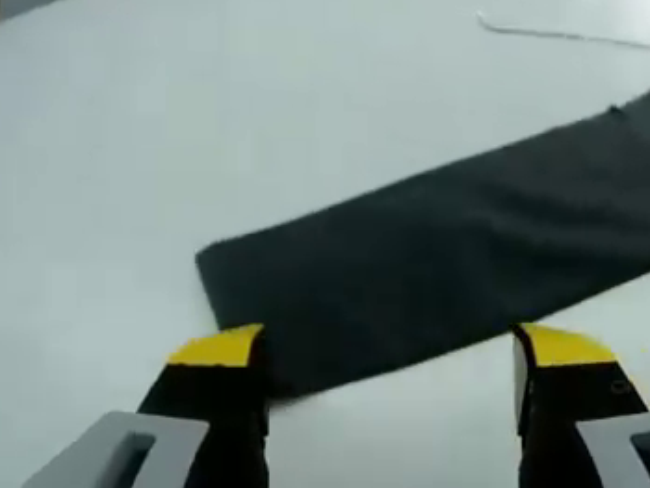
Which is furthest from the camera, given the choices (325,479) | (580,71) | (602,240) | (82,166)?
(580,71)

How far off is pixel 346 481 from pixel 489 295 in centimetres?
10.2

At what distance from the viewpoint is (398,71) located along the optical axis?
1.020ft

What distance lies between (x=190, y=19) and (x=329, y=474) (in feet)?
1.831

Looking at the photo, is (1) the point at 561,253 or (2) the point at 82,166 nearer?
(1) the point at 561,253

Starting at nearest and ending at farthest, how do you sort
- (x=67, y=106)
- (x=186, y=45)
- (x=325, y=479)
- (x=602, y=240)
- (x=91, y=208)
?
(x=325, y=479) → (x=602, y=240) → (x=91, y=208) → (x=67, y=106) → (x=186, y=45)

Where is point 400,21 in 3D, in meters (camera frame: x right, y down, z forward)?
(0.082, -0.255, 0.396)

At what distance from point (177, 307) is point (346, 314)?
0.081m

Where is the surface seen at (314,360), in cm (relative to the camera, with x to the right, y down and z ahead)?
(-0.5, 4.9, 15.9)

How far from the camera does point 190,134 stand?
27.4 cm

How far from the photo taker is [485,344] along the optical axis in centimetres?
15.4

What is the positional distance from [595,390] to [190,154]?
0.260 metres

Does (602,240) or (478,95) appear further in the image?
(478,95)

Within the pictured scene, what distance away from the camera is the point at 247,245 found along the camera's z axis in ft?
0.662

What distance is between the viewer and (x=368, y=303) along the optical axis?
0.174 meters

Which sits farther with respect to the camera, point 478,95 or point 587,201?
point 478,95

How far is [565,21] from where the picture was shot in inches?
15.38

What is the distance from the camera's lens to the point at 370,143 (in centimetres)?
24.8

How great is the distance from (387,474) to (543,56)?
15.25 inches

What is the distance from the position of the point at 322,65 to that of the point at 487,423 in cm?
30.9

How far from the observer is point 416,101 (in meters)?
0.276

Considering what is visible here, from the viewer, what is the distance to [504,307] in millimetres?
163

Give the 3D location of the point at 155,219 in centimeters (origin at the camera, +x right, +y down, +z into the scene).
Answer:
(-10.1, -1.0, 22.0)
